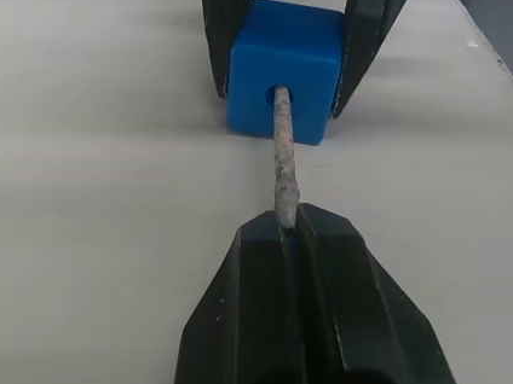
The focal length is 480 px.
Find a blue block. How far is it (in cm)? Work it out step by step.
Position in the image: (289, 44)
Edge pixels: (232, 63), (338, 80)
Span in pixels = √((338 - 232)² + (80 - 63)²) = 107 px
True span ≈ 2.8 cm
Depth = focal length × true span / span in pixels = 480 × 2.8 / 107 = 12.6 cm
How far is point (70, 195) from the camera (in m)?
0.122
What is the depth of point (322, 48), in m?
0.124
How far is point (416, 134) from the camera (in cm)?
14.2
